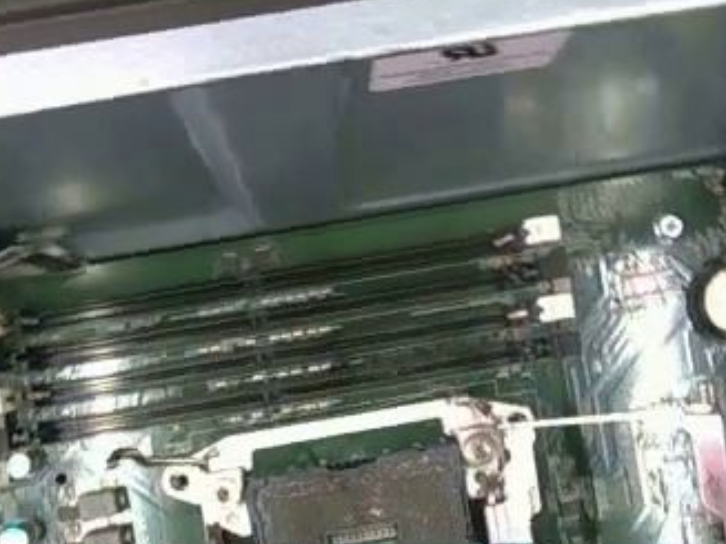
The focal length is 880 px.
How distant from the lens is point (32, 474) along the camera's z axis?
237 millimetres

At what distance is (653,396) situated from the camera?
245 millimetres

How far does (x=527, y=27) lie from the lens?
101mm

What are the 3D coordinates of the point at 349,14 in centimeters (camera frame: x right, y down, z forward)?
(-0.1, -2.8, 9.9)

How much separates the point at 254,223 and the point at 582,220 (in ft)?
0.303

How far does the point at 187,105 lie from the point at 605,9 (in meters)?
0.063

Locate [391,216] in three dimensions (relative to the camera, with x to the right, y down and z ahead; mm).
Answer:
(8, -15, 247)

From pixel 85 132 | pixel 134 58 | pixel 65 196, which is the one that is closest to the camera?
pixel 134 58

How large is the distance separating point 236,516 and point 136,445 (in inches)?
1.33

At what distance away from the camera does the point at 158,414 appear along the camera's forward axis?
0.239 meters

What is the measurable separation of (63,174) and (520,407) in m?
0.138

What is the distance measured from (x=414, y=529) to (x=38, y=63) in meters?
0.174

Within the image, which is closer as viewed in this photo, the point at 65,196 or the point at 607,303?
the point at 65,196

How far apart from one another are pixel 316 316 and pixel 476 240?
4.9 cm

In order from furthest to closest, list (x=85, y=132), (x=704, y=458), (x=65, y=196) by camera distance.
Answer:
(x=704, y=458), (x=65, y=196), (x=85, y=132)

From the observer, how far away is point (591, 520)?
24.0 centimetres

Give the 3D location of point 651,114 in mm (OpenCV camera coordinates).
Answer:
(62, -34, 192)

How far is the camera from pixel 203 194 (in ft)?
0.644

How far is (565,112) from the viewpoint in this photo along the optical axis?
182 mm

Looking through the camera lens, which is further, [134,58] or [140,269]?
[140,269]

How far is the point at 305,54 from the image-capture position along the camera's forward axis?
9.9 cm

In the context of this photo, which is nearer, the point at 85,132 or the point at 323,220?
the point at 85,132

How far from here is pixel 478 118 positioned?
0.175 m
